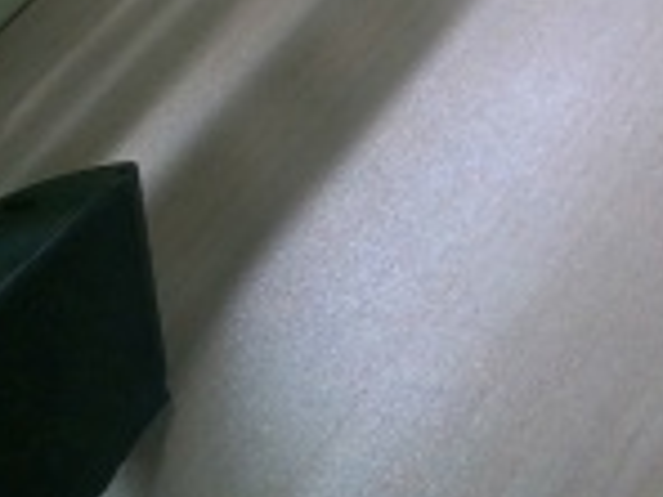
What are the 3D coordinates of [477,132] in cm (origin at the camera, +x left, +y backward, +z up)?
(-1.6, -10.3, 1.2)

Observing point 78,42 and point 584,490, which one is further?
point 78,42

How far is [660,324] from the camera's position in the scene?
0.094 m

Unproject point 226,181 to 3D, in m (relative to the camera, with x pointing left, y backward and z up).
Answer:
(0.011, -0.106, 0.007)

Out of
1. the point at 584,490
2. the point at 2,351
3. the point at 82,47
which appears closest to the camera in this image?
the point at 2,351

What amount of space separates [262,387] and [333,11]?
1.64 inches

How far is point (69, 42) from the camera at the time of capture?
114 mm

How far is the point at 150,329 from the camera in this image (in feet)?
0.298

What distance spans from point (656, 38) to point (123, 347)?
6.3 cm

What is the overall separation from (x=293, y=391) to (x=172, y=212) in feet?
0.076

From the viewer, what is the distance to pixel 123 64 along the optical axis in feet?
0.367

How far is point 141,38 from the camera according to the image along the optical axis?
0.113 m

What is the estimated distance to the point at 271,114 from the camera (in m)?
0.107

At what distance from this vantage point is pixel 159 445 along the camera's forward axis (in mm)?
100

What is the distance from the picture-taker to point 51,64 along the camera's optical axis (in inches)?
4.47

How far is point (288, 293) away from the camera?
10.1 centimetres

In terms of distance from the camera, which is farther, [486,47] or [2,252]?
[486,47]

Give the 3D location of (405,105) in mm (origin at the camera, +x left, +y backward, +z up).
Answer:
(-8, -105, 16)

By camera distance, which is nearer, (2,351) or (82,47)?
(2,351)

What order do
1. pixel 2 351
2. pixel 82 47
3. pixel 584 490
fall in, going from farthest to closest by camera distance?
pixel 82 47 > pixel 584 490 > pixel 2 351

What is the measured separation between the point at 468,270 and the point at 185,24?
0.043 metres

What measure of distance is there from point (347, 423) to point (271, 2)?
4.8 cm

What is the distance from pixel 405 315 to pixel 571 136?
2.6cm
